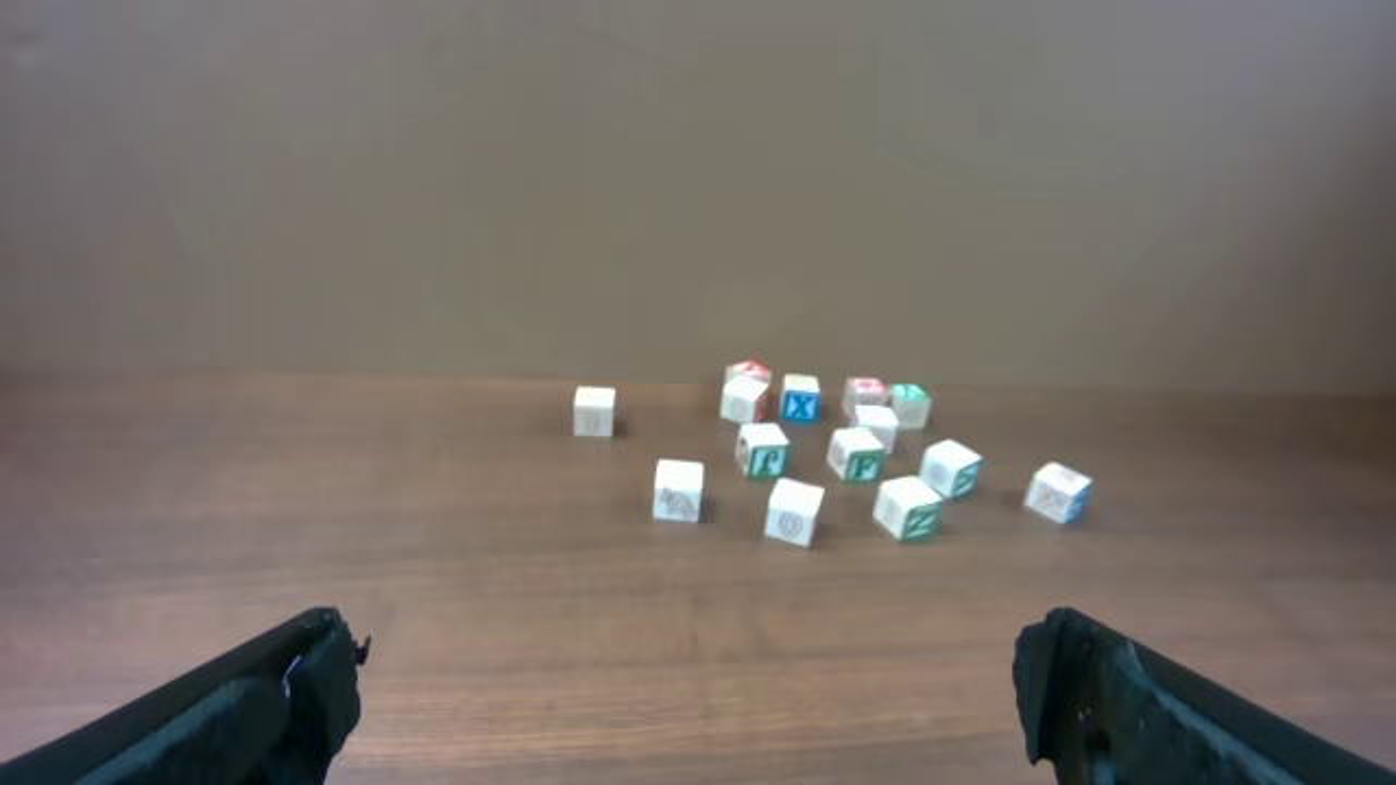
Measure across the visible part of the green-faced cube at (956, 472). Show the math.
Actual size ≈ 4.4 cm
Edge pixels: (923, 455), (975, 482)
Size in the image = sqrt((975 - 923)^2 + (482 - 455)^2) = 59 px
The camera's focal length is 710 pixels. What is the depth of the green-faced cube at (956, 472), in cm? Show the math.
Depth = focal length * actual size / size in the image = 710 * 4.4 / 59 = 52.9 cm
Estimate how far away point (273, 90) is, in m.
0.52
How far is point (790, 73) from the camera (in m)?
0.56
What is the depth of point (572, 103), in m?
0.55
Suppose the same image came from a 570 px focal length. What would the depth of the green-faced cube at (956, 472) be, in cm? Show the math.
Depth = focal length * actual size / size in the image = 570 * 4.4 / 59 = 42.5 cm
